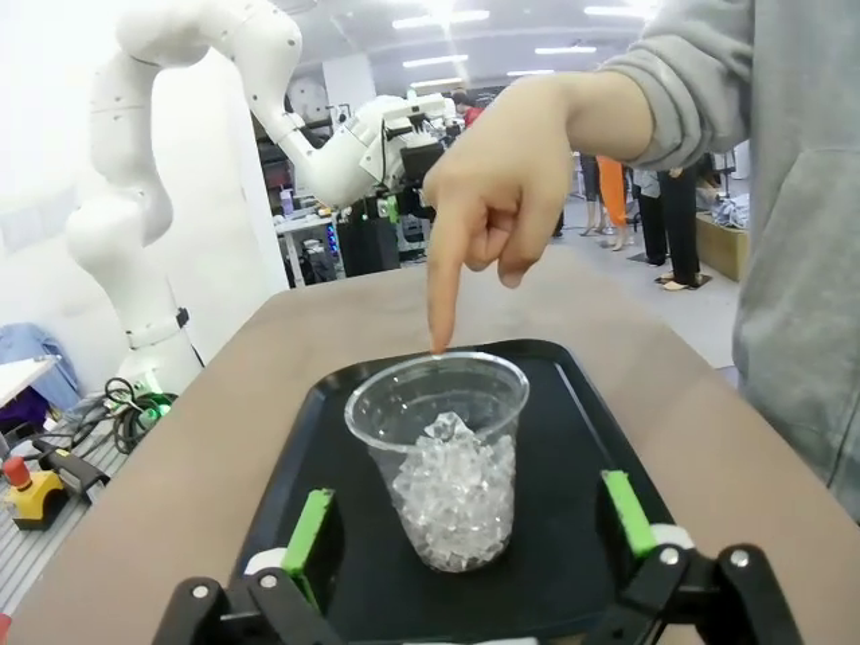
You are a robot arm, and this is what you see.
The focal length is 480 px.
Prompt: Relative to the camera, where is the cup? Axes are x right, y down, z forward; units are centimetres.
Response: (0.2, 4.6, 27.7)

